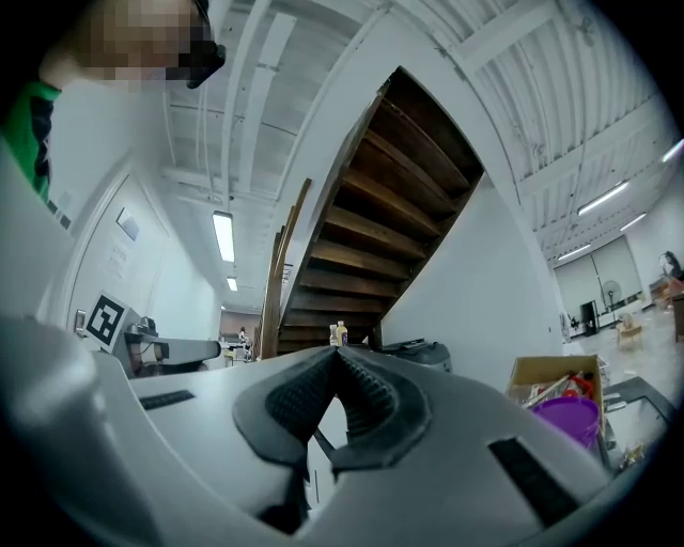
the spot at <362, 321> camera distance:
7 ft.
d(the spot at <377, 280>, the spot at <205, 194>):
7 ft.
distance between the spot at <375, 184> and the spot at <350, 266>:
2 ft.
the spot at <425, 176> camera depth:
4 ft.
sensor-to-spot at <375, 184> distance:
4 ft.
the spot at <201, 251> camera distance:
8 ft.
3D distance between the spot at <362, 321> and the spot at <201, 251>:
10 ft.
